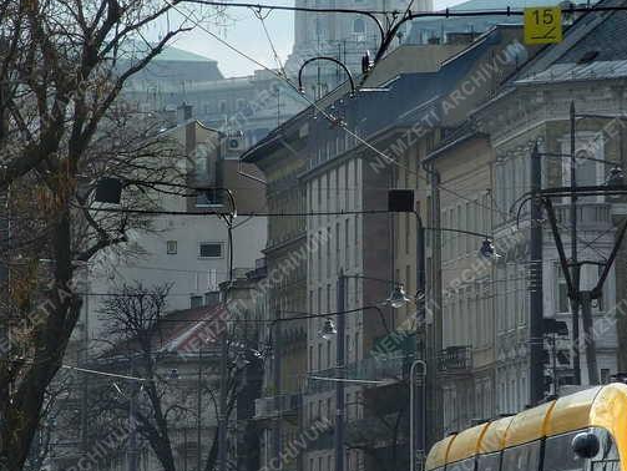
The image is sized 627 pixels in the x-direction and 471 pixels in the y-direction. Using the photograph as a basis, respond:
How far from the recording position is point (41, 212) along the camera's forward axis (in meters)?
20.2

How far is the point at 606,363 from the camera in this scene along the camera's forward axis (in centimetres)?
7737

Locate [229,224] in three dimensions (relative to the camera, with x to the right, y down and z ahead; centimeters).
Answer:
(-93, -12, 2821)

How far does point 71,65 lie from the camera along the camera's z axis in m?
19.3

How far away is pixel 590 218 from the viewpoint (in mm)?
78751

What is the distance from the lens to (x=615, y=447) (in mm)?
18237

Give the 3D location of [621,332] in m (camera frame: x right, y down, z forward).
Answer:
(9.55, 2.99, 77.94)

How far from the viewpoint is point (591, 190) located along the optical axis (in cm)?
3368

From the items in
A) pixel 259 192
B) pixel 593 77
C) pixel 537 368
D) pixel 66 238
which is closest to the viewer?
pixel 66 238

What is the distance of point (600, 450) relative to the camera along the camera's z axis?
1833 centimetres

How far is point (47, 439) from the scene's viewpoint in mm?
79080

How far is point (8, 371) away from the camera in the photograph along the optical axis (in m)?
19.6

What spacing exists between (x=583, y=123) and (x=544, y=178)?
2.71 metres

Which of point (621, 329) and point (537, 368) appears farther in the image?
point (621, 329)

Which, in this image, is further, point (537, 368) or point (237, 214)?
point (537, 368)

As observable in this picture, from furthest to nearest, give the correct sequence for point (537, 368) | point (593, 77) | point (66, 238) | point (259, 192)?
point (593, 77), point (537, 368), point (259, 192), point (66, 238)

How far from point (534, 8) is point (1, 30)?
9.97m

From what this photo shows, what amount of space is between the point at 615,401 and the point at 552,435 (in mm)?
1895

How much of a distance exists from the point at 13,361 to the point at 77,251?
8.83 ft

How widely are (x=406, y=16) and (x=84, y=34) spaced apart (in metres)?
6.05

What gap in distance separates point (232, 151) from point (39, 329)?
5.27m

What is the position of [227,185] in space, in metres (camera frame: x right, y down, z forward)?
(-0.81, -0.47, 23.79)
